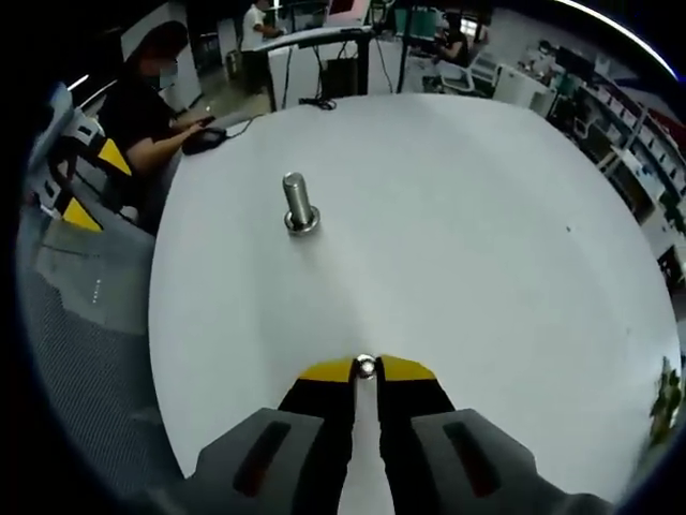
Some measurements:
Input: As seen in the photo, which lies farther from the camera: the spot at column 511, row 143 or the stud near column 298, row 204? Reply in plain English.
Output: Comparing how far the spot at column 511, row 143 and the stud near column 298, row 204 are from the camera, the farther is the spot at column 511, row 143.
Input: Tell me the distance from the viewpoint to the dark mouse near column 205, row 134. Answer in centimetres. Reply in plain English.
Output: The distance from the camera to the dark mouse near column 205, row 134 is 32.3 cm.
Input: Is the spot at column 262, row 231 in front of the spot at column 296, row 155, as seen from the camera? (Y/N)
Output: Y.
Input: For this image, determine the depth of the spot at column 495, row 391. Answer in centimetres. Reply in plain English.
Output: Along the camera's viewing axis, the spot at column 495, row 391 is 14.6 cm out.
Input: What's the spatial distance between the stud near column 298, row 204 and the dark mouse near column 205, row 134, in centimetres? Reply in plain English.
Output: From the stud near column 298, row 204 to the dark mouse near column 205, row 134 it is 34.1 cm.
